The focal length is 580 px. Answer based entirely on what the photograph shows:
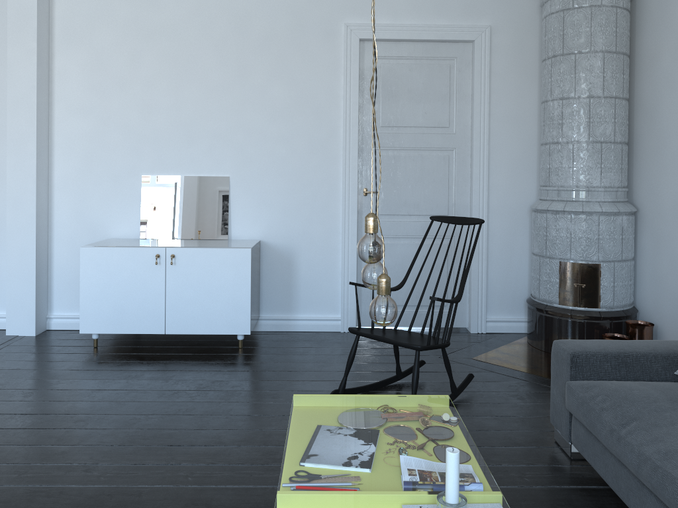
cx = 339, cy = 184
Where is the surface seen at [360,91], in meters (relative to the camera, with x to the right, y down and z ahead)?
(0.17, -0.75, 4.73)

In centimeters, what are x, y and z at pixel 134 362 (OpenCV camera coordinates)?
(-136, 118, 387)

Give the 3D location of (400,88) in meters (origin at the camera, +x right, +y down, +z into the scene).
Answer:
(0.50, -0.78, 4.73)

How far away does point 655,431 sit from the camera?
6.67 feet

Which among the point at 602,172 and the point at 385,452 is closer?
the point at 602,172

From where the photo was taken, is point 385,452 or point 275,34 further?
point 385,452

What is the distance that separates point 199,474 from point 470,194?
3.07 m

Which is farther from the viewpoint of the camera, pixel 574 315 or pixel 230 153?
pixel 230 153

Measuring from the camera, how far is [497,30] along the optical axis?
4689 millimetres

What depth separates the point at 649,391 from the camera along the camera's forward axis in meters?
2.34

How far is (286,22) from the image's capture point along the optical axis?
4.66 meters

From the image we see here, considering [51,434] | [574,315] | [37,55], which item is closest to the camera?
[51,434]

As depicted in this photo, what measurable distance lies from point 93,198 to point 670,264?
4226mm

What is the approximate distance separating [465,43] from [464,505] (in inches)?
154

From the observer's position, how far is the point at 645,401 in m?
2.25

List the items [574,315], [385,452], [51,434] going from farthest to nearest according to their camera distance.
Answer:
[385,452]
[574,315]
[51,434]

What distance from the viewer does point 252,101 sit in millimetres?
4664

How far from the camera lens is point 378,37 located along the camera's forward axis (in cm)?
464

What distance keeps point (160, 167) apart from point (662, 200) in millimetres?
3673

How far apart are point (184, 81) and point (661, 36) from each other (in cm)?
348

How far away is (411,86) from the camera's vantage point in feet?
15.5

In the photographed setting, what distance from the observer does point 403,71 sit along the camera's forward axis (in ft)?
15.5

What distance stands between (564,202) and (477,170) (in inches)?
30.1
